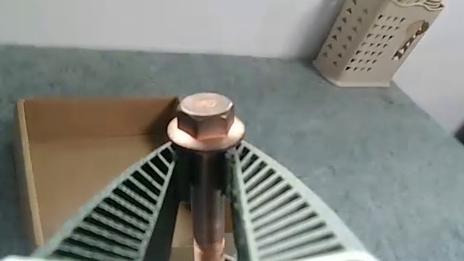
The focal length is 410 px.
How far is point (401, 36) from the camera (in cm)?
66.4
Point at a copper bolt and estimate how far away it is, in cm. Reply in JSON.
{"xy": [206, 119], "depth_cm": 11.8}
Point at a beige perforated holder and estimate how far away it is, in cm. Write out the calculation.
Pixel: (377, 33)
Endpoints: (351, 86), (395, 1)
Span in pixels = sqrt((395 - 351)^2 + (86 - 1)^2) = 96 px
Physical span: about 15.4 cm
Distance = focal length * physical span / span in pixels = 410 * 15.4 / 96 = 65.8 cm
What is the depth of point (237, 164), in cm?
11.4
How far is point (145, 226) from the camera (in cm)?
9.4
